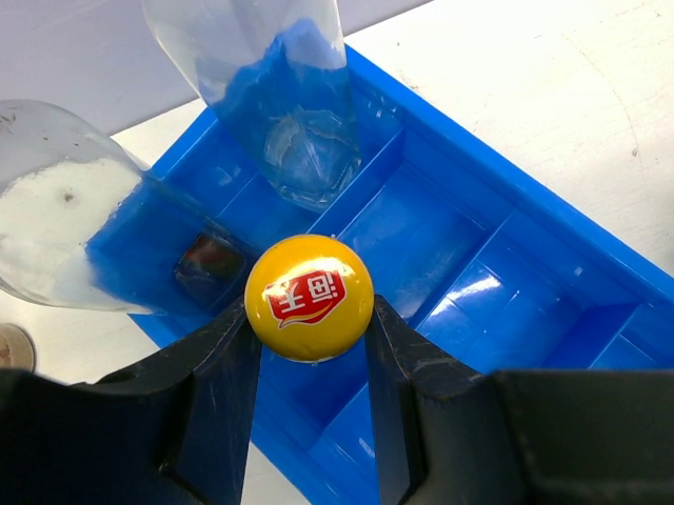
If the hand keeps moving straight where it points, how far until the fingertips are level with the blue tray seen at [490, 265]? 3.8 inches.
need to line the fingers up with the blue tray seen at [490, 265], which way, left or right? Right.
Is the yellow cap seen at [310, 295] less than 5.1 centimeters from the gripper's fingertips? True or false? True.
